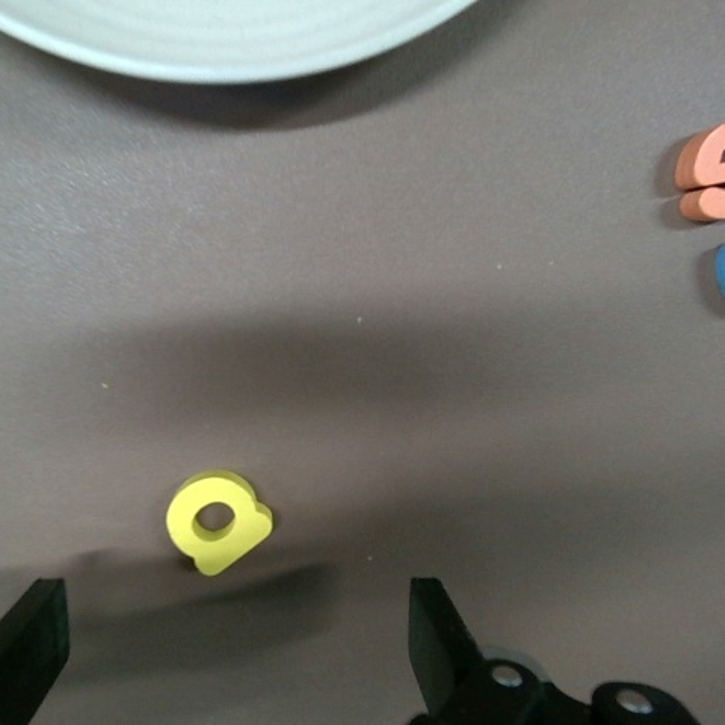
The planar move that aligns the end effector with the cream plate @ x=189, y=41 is 10 millimetres left and 141 millimetres up.
